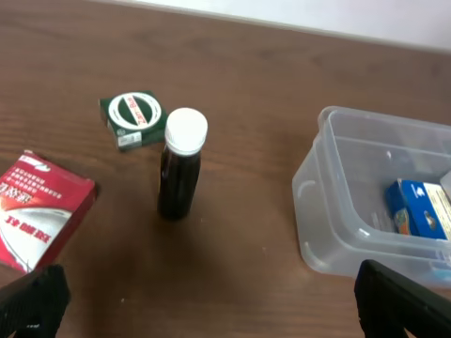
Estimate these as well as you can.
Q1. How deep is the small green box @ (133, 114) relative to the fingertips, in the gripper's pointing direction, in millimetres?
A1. 253 millimetres

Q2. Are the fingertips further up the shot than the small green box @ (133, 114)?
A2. no

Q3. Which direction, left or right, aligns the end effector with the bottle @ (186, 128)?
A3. left

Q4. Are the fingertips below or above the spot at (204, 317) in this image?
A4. above

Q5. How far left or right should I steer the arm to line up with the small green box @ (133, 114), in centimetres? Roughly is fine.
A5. left by 8 centimetres

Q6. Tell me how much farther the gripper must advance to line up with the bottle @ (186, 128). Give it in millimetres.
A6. 135 millimetres

